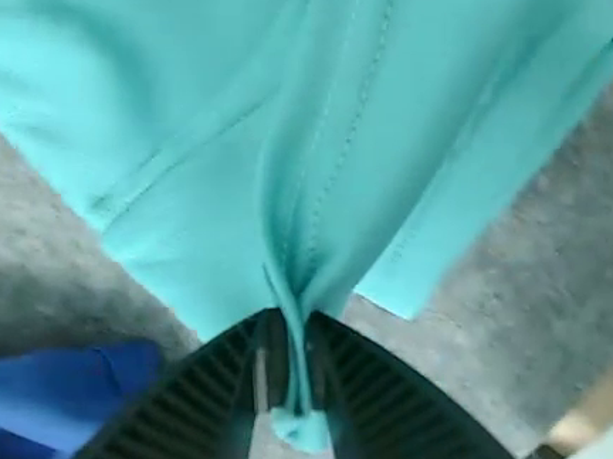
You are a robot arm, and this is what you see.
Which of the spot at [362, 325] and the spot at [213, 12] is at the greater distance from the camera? The spot at [362, 325].
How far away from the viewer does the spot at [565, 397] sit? 22.5 cm.
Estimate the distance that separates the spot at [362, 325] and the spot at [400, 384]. 11.4 cm.
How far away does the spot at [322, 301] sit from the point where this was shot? 15.3 cm.
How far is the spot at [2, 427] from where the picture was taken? 18.9 cm.
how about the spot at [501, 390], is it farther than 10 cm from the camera Yes.
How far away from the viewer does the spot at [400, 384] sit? 10.5 cm.
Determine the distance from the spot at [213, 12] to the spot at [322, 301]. 8.4 cm.
